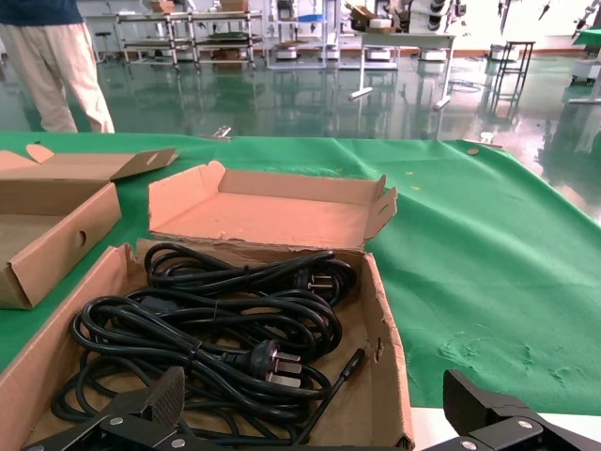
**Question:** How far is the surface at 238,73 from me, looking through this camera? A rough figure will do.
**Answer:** approx. 155 inches

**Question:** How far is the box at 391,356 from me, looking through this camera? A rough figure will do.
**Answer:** approx. 10 inches

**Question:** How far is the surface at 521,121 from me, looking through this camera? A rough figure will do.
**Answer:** approx. 102 inches

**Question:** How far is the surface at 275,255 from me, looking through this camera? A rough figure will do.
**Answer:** approx. 14 inches

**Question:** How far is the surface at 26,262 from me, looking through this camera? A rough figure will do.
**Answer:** approx. 13 inches

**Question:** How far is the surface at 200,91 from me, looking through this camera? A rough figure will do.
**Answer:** approx. 135 inches

